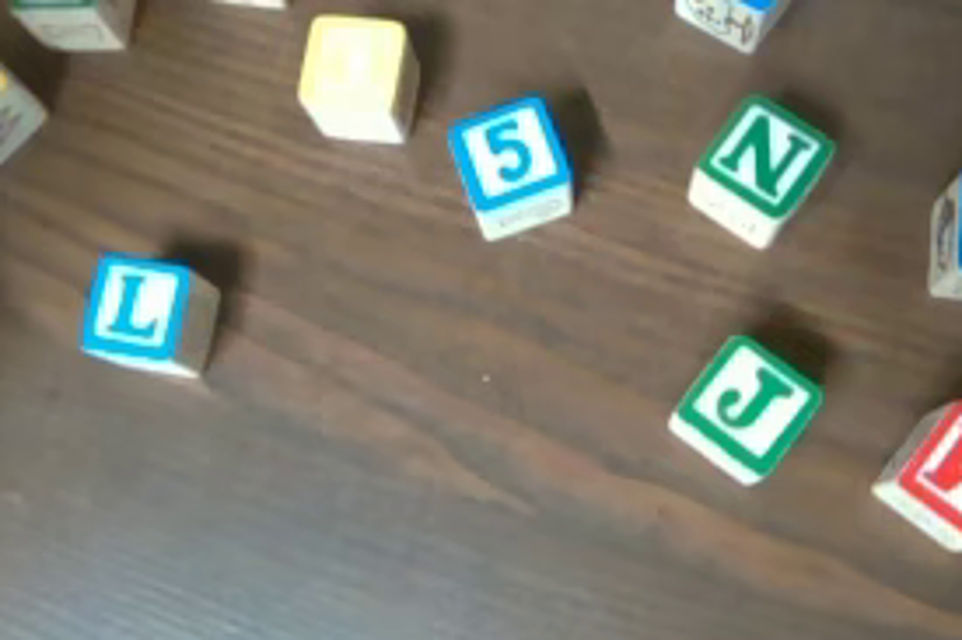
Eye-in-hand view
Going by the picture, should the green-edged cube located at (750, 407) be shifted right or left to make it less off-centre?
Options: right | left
left
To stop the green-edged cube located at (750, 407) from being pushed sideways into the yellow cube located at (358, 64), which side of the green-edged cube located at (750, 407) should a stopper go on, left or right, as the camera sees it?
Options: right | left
left
